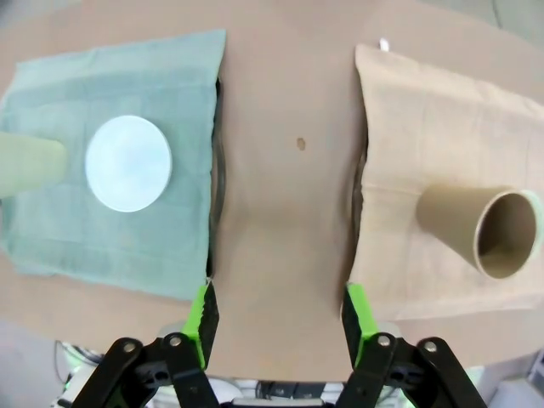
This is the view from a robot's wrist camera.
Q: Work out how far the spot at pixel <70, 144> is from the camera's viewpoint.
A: around 38.1 cm
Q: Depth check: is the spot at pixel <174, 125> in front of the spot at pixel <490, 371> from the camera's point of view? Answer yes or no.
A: yes
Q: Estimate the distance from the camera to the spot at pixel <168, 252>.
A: around 39.6 cm
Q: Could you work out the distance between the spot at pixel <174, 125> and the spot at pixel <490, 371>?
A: around 226.1 cm
